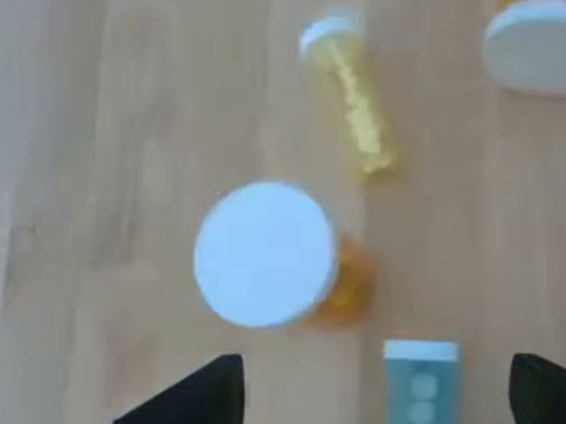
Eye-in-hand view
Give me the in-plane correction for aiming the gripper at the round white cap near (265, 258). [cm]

left: 3.0 / up: 0.9

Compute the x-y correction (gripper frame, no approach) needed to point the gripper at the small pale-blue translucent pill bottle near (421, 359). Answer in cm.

right: 2.0 / down: 2.9

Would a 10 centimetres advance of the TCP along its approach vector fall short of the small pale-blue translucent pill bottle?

no

